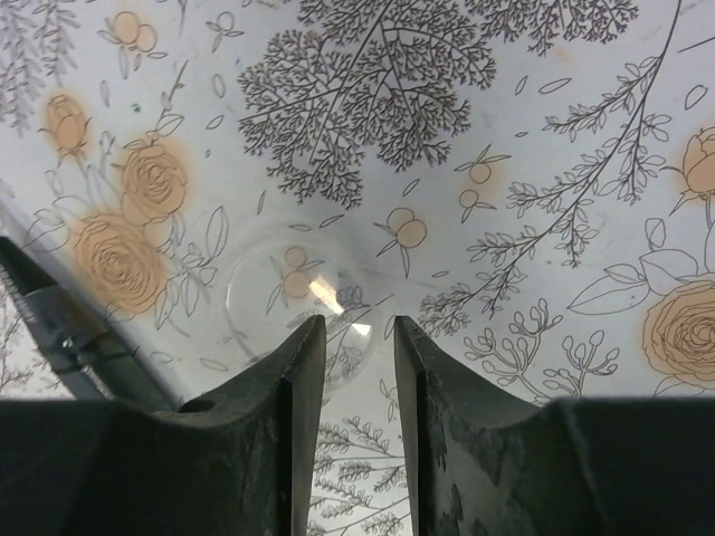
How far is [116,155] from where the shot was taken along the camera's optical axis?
0.539ft

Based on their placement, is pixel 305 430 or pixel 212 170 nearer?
pixel 305 430

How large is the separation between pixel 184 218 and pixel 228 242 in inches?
0.76

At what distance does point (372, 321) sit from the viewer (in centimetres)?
16.6

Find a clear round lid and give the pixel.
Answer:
[285, 302]

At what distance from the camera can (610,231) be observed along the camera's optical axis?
141mm

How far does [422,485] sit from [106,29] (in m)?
0.174

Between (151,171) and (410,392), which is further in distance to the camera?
(151,171)

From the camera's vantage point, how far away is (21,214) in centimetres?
18.0

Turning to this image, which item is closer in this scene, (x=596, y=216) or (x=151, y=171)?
(x=596, y=216)

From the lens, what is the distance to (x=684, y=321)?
0.145 metres

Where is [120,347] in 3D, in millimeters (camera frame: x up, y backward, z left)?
(-32, -183, 102)

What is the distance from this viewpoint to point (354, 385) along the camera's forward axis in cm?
17.6

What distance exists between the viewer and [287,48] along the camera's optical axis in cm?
14.1

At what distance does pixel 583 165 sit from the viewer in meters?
0.136

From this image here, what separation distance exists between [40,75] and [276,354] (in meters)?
0.145

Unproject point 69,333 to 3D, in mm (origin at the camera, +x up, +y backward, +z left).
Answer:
(-24, -171, 115)
